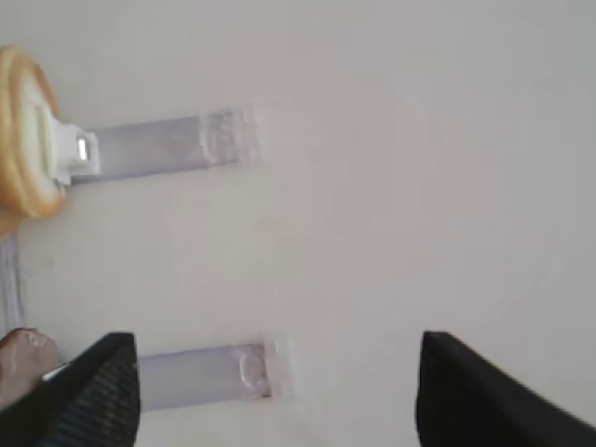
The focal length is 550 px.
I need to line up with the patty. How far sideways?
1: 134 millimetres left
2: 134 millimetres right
1: 134 millimetres left
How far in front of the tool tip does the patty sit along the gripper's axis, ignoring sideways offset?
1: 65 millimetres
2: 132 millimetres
2: 132 millimetres
